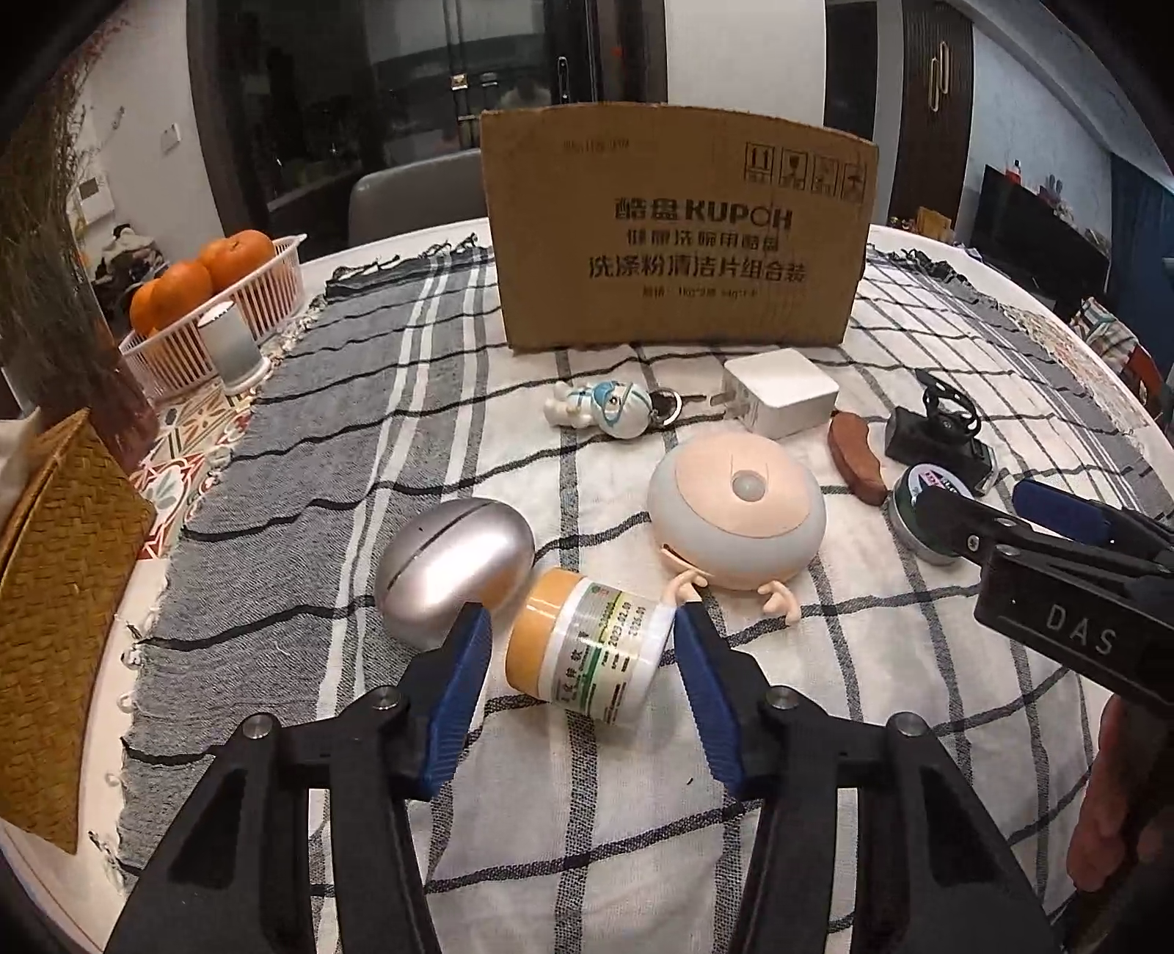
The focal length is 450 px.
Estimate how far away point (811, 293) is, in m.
0.239
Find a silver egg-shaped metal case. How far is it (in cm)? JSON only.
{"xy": [452, 569], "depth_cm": 14.4}
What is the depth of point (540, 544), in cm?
17.8
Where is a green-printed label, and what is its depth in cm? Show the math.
Pixel: (588, 654)
Edge pixels: (556, 636), (634, 663)
Span in the image = √((634 − 556)² + (663 − 636)²) = 83 px
True span ≈ 2.1 cm
Depth = focal length × true span / span in the image = 450 × 2.1 / 83 = 11.4 cm
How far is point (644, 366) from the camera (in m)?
0.259
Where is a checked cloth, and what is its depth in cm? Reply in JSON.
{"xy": [874, 667], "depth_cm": 13.3}
